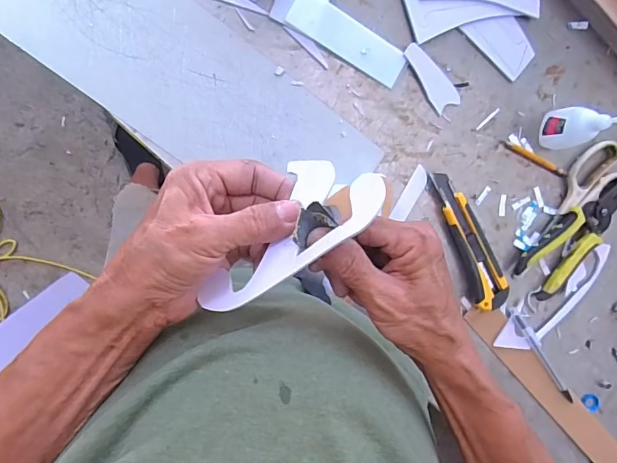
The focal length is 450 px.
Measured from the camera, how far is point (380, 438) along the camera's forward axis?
26.3 cm

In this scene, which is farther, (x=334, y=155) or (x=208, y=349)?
(x=334, y=155)

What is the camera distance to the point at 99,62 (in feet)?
1.43

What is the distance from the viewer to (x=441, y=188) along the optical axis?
49.5 cm

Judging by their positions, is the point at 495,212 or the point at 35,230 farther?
the point at 35,230

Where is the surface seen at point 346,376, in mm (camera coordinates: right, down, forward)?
(24, 90, 278)

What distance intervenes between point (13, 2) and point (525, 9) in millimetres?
523

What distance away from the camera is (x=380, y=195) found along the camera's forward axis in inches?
10.51

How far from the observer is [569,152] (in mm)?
526

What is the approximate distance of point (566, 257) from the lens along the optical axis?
530 mm

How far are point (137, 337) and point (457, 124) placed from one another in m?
0.40

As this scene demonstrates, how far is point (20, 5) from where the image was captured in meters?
0.41

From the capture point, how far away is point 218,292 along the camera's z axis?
284 mm

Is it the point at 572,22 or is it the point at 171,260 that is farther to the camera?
the point at 572,22

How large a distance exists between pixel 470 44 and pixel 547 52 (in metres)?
0.10

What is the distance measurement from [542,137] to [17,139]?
1181mm

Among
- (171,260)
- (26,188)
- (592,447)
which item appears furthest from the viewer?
(26,188)

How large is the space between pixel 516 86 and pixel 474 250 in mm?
192

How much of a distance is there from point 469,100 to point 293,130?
0.20 meters

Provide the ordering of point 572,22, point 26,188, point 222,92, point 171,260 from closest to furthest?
point 171,260 < point 222,92 < point 572,22 < point 26,188

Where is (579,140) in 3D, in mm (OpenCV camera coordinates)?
(284, -96, 473)

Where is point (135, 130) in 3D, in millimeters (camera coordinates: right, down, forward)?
(-174, -102, 445)

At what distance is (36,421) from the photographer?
10.03 inches
